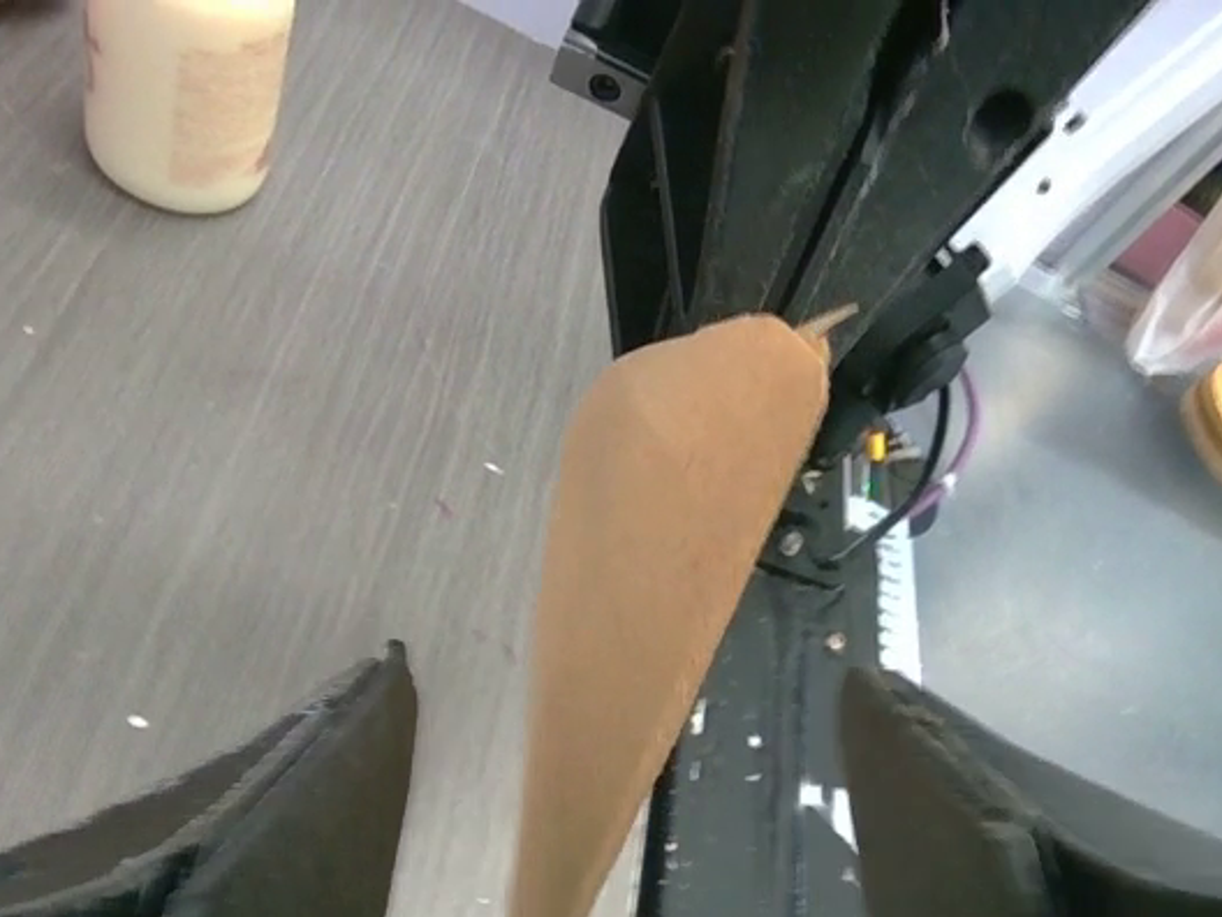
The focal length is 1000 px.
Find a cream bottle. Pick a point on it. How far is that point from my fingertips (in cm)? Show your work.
Where the fingertips would meet: at (631, 682), depth ~ 14.9 cm
Cream bottle: at (186, 56), depth ~ 39.0 cm
Ahead = object depth - fingertip depth = 39.0 - 14.9 = 24.1 cm
Right of the fingertips ~ -18.0 cm
Down from the fingertips ~ -21.6 cm
Total distance = sqrt(ahead**2 + right**2 + down**2) = sqrt(24.1**2 + (-18.0)**2 + (-21.6)**2) = 37.0 cm
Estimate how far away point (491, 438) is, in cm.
46.9
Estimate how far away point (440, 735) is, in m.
0.385
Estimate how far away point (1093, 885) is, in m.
0.077
